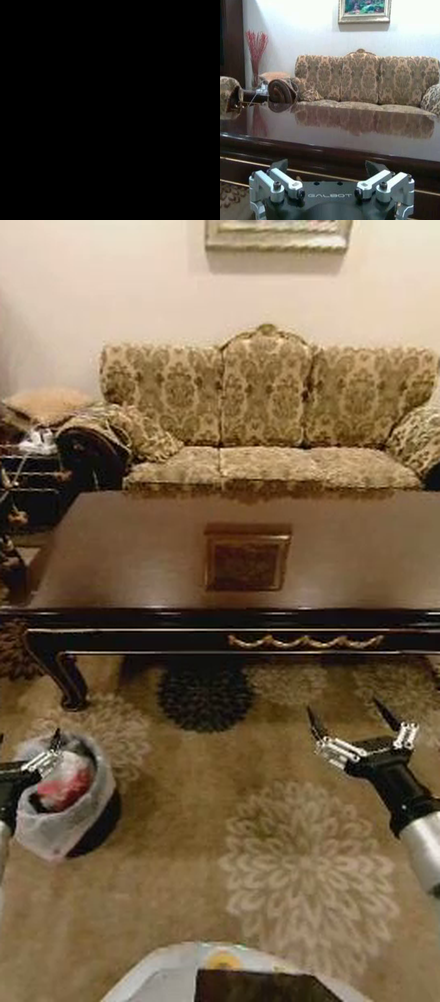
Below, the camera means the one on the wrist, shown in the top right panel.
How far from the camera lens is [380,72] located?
235.5 centimetres

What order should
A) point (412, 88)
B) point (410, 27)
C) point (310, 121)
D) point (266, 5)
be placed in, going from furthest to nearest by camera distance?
point (266, 5) > point (410, 27) > point (412, 88) > point (310, 121)

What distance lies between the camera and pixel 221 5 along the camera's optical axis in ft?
8.243

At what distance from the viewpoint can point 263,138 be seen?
647 millimetres

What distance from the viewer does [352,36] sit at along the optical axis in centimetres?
265.8

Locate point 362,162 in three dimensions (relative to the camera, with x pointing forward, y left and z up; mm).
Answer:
(601, -119, -148)

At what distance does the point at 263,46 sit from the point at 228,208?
234.3 cm

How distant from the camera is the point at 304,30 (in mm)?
2775

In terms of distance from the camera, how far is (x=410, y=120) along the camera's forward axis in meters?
1.073

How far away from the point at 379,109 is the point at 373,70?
2.285 feet

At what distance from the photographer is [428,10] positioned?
8.051 ft

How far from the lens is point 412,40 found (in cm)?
253.0

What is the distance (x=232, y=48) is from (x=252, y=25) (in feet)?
1.743

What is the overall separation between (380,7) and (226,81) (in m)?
2.318

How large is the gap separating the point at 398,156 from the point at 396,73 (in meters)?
1.897

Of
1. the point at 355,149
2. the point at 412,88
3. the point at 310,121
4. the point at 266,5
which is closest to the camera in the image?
the point at 355,149

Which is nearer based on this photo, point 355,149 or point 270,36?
point 355,149

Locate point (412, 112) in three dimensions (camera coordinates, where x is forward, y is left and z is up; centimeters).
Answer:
(178.5, -89.0, -1.9)

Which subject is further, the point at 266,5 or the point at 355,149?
the point at 266,5

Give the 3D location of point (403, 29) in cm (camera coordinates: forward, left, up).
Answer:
(253.2, -111.6, 92.6)

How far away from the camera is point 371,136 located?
29.50 inches

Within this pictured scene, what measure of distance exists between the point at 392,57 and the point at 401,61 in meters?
0.128

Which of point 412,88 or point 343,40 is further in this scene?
point 343,40
